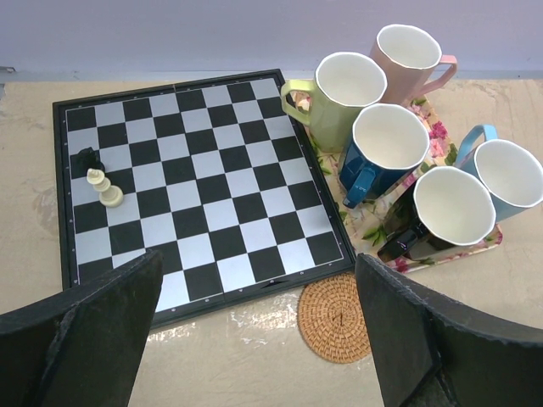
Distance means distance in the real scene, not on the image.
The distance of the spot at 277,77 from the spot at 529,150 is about 409 millimeters.
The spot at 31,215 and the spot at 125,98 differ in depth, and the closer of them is the spot at 31,215.
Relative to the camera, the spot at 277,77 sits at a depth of 491 millimeters.
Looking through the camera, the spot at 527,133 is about 527 millimeters away.
